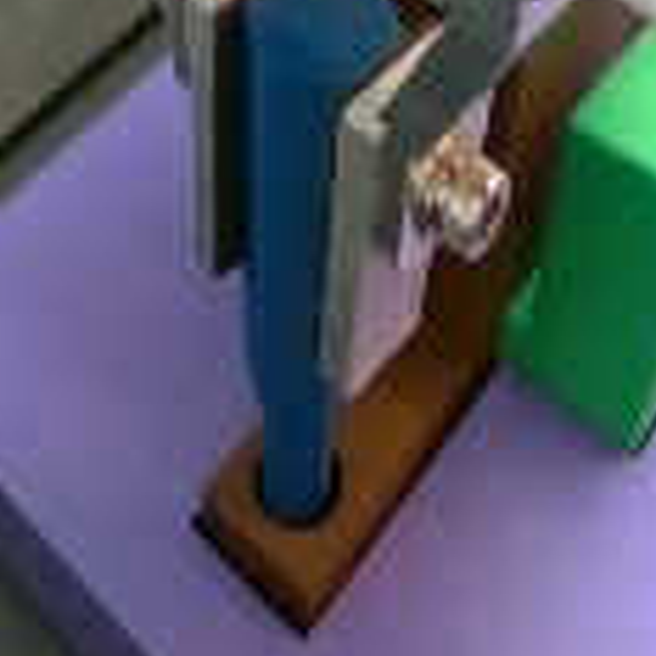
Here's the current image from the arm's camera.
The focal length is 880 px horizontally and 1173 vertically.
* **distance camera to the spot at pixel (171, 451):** 20.1 centimetres
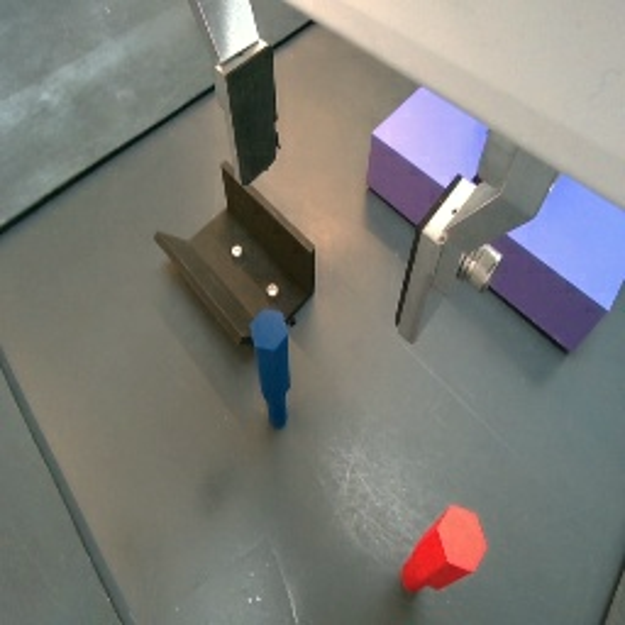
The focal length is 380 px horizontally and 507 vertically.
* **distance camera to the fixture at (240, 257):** 36.9 centimetres
